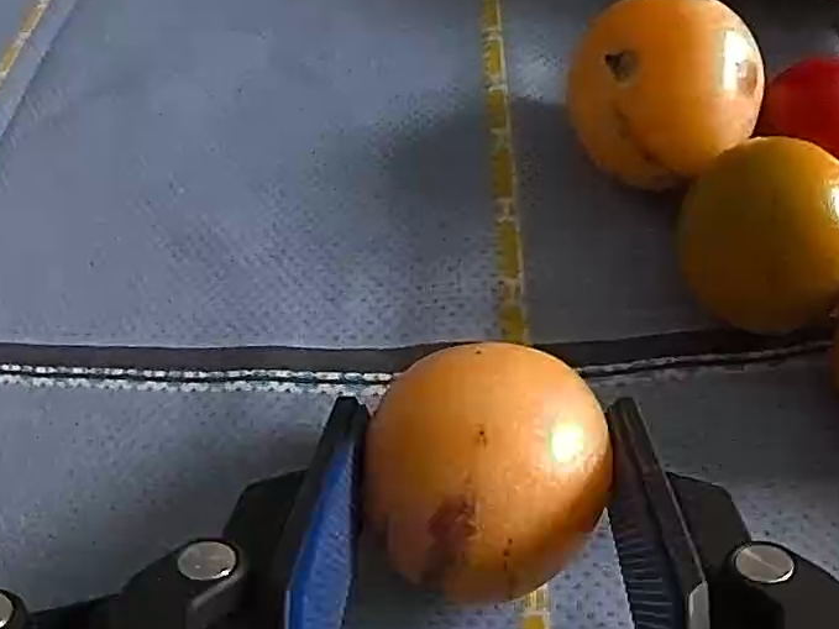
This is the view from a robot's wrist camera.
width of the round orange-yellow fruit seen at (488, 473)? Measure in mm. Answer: about 36 mm
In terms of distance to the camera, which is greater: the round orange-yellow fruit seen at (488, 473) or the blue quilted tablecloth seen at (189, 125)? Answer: the blue quilted tablecloth
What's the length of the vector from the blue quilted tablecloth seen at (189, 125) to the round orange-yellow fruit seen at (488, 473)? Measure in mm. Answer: about 133 mm
